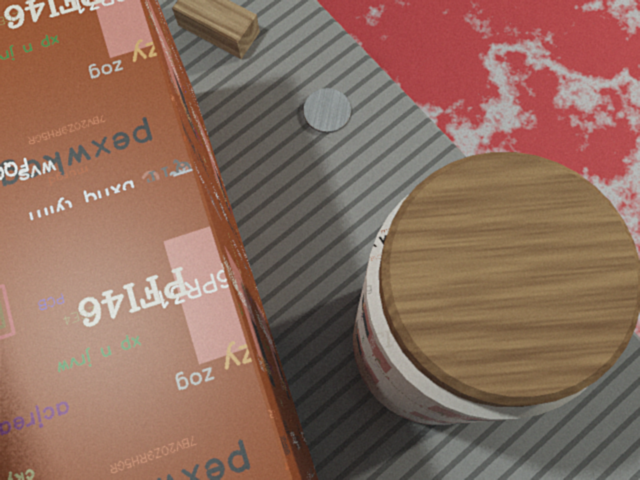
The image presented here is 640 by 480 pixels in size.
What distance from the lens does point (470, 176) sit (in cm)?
18.6

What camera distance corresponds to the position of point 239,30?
1.126 feet

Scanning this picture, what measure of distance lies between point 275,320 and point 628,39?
91.4cm

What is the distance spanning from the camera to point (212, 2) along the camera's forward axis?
347 millimetres

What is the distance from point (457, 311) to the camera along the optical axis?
0.579ft

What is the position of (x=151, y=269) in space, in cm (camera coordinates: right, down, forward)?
(-3.9, 0.7, 16.7)

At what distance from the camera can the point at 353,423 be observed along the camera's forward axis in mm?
312

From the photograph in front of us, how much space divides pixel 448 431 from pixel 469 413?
0.421 ft

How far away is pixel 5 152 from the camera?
17.5cm

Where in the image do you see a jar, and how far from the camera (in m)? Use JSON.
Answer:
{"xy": [495, 292], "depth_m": 0.178}

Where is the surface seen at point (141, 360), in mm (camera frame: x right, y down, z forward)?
(-40, 27, 162)

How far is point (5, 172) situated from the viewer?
17.4 centimetres

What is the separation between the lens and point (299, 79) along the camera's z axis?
13.99 inches

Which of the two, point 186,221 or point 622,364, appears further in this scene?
point 622,364

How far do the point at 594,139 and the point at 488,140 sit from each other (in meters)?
0.147

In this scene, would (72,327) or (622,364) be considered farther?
(622,364)

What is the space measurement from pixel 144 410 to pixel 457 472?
18.7cm

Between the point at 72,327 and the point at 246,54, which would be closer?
the point at 72,327
